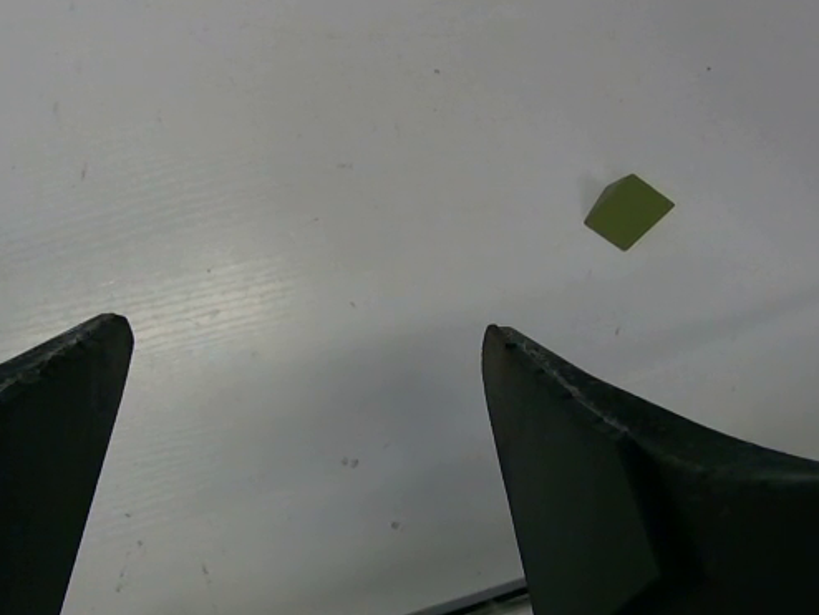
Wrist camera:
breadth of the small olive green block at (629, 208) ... 3.3 centimetres
